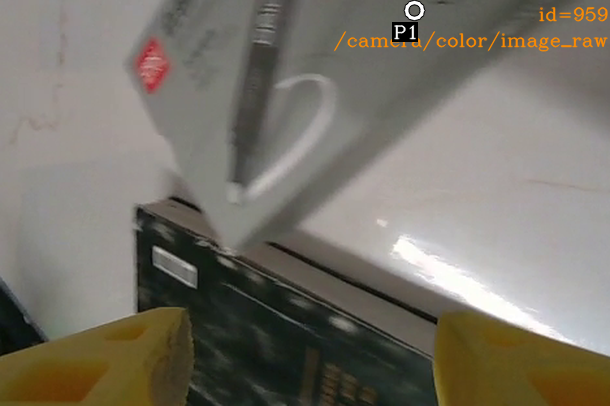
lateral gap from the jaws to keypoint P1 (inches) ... 0.9 to the right
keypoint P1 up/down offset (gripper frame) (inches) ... 1.9 up
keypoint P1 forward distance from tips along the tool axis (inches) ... 2.2
